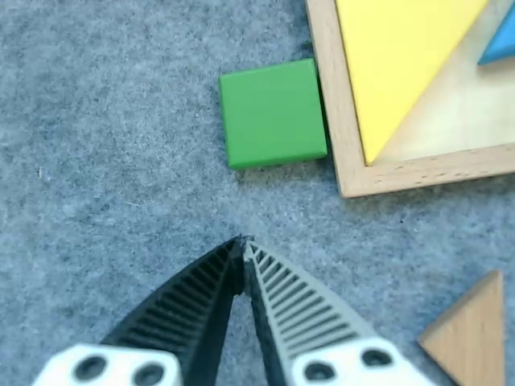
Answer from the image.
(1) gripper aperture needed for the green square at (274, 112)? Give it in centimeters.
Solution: 3.4 cm.
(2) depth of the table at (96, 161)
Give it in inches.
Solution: 5.5 in.
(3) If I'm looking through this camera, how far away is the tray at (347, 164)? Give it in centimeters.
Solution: 12.0 cm.
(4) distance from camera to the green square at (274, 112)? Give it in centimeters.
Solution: 12.3 cm.
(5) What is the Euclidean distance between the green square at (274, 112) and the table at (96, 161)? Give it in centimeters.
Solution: 7.1 cm.
